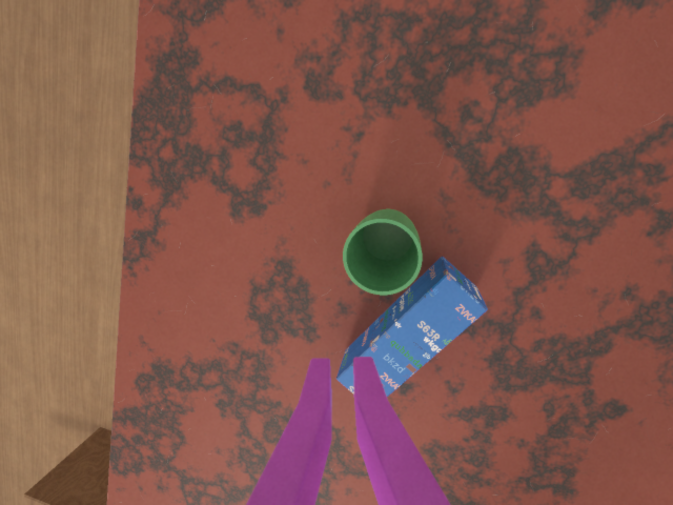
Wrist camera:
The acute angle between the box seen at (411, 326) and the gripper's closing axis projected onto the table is 48 deg.
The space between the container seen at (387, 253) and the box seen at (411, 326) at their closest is 0.5 inches.
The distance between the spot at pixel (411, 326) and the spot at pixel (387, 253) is 2.0 inches.
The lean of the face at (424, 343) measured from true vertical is 90 deg.
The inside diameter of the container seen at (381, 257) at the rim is 1.4 inches.
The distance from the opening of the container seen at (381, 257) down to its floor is 2.0 inches.
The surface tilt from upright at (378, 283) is 1 deg.
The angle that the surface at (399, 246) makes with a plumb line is 90 deg.
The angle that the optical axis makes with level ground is 72 deg.
